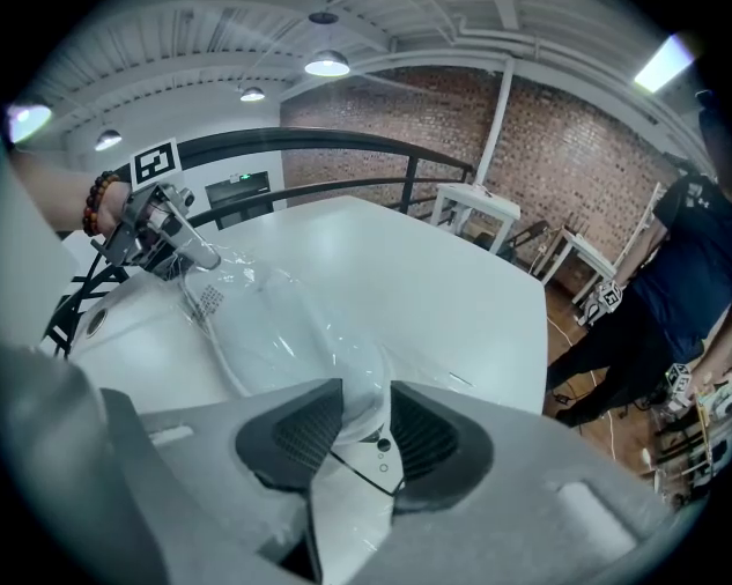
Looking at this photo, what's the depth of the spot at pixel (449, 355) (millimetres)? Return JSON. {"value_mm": 161}
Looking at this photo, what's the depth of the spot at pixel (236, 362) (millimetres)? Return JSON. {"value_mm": 137}
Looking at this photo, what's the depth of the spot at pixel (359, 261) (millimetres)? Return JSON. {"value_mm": 270}
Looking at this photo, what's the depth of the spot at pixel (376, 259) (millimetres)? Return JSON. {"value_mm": 278}
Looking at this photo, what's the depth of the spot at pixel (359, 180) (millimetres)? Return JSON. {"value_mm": 803}
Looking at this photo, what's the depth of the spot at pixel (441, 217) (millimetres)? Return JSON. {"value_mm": 2090}
